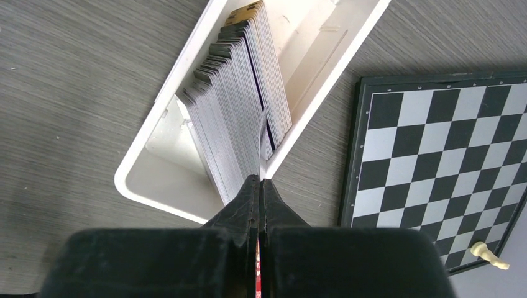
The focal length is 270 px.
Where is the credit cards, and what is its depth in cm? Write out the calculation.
Pixel: (238, 105)
Edge pixels: (190, 114), (285, 92)
Apparent size = sqrt((285 - 190)^2 + (114 - 92)^2) = 98 px
Real size: about 6.6 cm
Depth = focal length * real size / apparent size = 270 * 6.6 / 98 = 18.2 cm
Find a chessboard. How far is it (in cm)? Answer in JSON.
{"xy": [434, 155], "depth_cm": 30.5}
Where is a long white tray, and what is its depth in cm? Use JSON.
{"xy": [149, 186], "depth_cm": 19.6}
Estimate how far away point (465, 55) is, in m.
0.29
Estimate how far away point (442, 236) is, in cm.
37.4
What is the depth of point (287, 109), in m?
0.19
